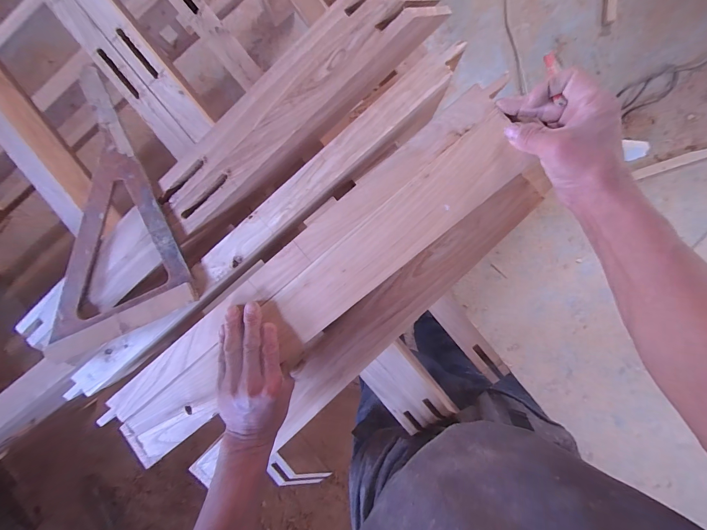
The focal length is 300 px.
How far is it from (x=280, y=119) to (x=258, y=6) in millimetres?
1143

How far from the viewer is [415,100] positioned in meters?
0.344

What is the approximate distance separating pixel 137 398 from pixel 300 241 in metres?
0.327

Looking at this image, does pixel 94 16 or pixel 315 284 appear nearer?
pixel 315 284

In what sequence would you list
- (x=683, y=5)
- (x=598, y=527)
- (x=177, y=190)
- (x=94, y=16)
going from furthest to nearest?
1. (x=683, y=5)
2. (x=94, y=16)
3. (x=177, y=190)
4. (x=598, y=527)

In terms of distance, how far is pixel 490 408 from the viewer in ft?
1.562

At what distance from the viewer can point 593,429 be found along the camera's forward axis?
134.4 centimetres

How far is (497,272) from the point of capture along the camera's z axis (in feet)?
4.166

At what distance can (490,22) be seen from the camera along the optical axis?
1073mm

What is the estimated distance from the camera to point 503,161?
13.13 inches

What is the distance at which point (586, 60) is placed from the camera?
107.5 centimetres

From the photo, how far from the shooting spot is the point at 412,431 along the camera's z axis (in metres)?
0.478

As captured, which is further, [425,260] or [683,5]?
[683,5]

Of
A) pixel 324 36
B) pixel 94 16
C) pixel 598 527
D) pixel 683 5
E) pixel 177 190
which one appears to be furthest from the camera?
pixel 683 5

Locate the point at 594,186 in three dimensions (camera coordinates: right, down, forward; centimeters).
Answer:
(21.9, -7.2, 27.6)

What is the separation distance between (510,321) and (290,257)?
1.276 metres

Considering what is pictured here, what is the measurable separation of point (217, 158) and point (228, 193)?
0.142ft

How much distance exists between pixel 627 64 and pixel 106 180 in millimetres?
1575

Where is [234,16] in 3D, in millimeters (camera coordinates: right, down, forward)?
(-454, -948, 1159)

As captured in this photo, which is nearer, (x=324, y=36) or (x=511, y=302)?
(x=324, y=36)

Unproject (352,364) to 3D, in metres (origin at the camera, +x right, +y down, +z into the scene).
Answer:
(-0.001, 0.142, 0.433)

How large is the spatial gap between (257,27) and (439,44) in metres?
0.683

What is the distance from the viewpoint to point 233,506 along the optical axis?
1.102ft
